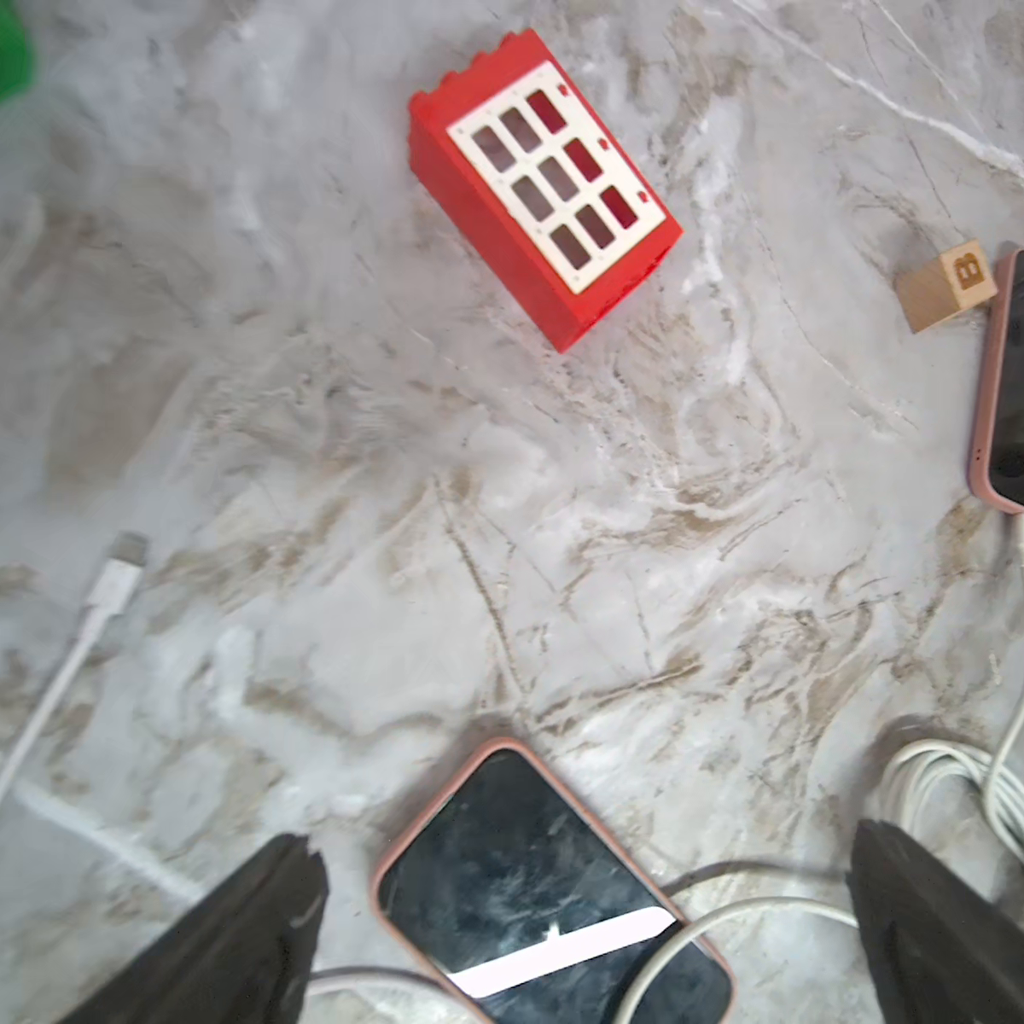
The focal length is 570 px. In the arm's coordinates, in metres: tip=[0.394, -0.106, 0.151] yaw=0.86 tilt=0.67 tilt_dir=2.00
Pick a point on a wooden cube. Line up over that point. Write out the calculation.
Wooden cube: pixel (946, 286)
Spot straight below the gripper: (474, 718)
Offset right in the picture ≈ 0.229 m
Offset up in the picture ≈ 0.193 m
Picture right, in the arm's axes = (cos(yaw), sin(yaw)) = (cos(0.86), sin(0.86)) = (0.652, 0.758)
Picture up, in the arm's axes = (-sin(yaw), cos(yaw)) = (-0.758, 0.652)
Move = offset right × picture right + offset up × picture up = 0.229 × (0.652, 0.758) + 0.193 × (-0.758, 0.652) = (0.003, 0.299) m
New position = tip + move = (0.394, -0.106) + (0.003, 0.299) = (0.397, 0.193) m
Length of the move = √(0.003² + 0.299²) = 0.299 m
Already lined up (within 0.02 m)? 0.299 ≥ 0.02, so no
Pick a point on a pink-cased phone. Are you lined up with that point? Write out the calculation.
Pink-cased phone: pixel (497, 744)
Spot straight below the gripper: (474, 718)
Offset right in the picture ≈ 0.007 m
Offset up in the picture ≈ -0.007 m
Picture right, in the arm's axes = (cos(yaw), sin(yaw)) = (cos(0.86), sin(0.86)) = (0.652, 0.758)
Picture up, in the arm's axes = (-sin(yaw), cos(yaw)) = (-0.758, 0.652)
Move = offset right × picture right + offset up × picture up = 0.007 × (0.652, 0.758) + (-0.007) × (-0.758, 0.652) = (0.010, 0.001) m
New position = tip + move = (0.394, -0.106) + (0.010, 0.001) = (0.404, -0.105) m
Length of the move = √(0.010² + 0.001²) = 0.010 m
Lined up (within 0.02 m)? 0.010 < 0.02, so yes
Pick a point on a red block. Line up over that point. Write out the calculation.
Red block: pixel (520, 161)
Spot straight below the gripper: (474, 718)
Offset right in the picture ≈ 0.007 m
Offset up in the picture ≈ 0.199 m
Picture right, in the arm's axes = (cos(yaw), sin(yaw)) = (cos(0.86), sin(0.86)) = (0.652, 0.758)
Picture up, in the arm's axes = (-sin(yaw), cos(yaw)) = (-0.758, 0.652)
Move = offset right × picture right + offset up × picture up = 0.007 × (0.652, 0.758) + 0.199 × (-0.758, 0.652) = (-0.146, 0.135) m
New position = tip + move = (0.394, -0.106) + (-0.146, 0.135) = (0.248, 0.029) m
Length of the move = √((-0.146)² + 0.135²) = 0.199 m
Already lined up (within 0.02 m)? 0.199 ≥ 0.02, so no
